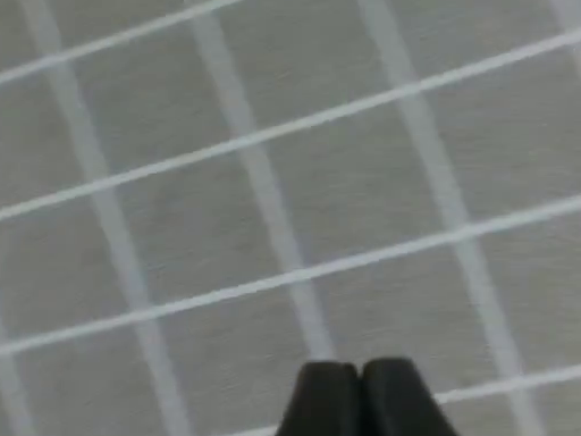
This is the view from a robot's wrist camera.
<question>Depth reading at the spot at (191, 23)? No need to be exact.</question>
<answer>From the lens, the spot at (191, 23) is about 306 mm away.</answer>
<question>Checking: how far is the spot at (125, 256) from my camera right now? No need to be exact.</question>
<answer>The distance from the camera to the spot at (125, 256) comes out to 310 mm.</answer>
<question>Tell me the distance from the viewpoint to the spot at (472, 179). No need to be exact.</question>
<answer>Measured from the camera, the spot at (472, 179) is 280 mm away.</answer>
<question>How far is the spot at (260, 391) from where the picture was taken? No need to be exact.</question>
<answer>From the lens, the spot at (260, 391) is about 297 mm away.</answer>
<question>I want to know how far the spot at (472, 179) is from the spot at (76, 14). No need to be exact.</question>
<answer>In the real scene, the spot at (472, 179) and the spot at (76, 14) are separated by 133 mm, point to point.</answer>
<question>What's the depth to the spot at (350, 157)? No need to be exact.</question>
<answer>The spot at (350, 157) is at a depth of 291 mm.</answer>
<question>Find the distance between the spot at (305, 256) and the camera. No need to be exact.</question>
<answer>From where the picture was taken, the spot at (305, 256) is about 294 mm away.</answer>
